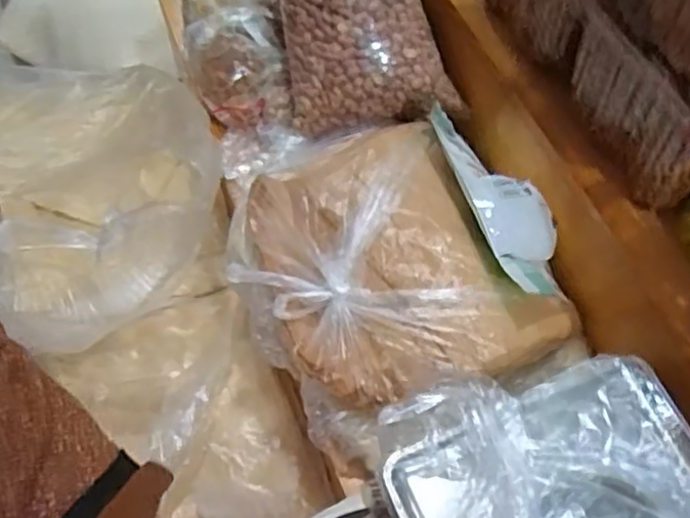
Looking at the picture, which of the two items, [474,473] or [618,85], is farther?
[618,85]

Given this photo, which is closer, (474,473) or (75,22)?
(474,473)

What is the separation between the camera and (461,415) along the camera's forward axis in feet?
1.68

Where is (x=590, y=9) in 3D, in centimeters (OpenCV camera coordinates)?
(21.6, -21.9, 58.2)

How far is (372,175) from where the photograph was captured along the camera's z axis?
667mm

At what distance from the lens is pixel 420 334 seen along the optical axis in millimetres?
602

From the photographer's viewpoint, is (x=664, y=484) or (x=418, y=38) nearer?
(x=664, y=484)

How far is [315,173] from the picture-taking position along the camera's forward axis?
27.15 inches

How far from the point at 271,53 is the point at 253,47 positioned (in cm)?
2.4

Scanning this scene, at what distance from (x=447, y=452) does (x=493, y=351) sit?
0.395ft

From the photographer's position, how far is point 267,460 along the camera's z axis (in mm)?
721

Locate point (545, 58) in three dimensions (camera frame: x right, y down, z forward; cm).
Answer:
(20.3, -20.2, 67.0)

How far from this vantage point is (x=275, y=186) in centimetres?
68.8

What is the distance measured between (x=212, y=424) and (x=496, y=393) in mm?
365

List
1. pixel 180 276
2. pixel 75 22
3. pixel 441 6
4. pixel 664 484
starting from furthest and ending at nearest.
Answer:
1. pixel 75 22
2. pixel 180 276
3. pixel 441 6
4. pixel 664 484

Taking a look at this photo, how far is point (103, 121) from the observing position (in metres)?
0.81

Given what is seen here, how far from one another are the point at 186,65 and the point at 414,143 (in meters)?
0.34

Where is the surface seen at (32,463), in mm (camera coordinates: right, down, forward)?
(-156, 103, 348)

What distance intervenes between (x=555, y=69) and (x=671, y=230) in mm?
204

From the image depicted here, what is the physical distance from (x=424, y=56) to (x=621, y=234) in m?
0.30

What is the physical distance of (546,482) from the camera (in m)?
0.50

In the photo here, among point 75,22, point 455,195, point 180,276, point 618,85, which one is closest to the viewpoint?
point 618,85

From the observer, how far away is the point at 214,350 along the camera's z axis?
814 mm
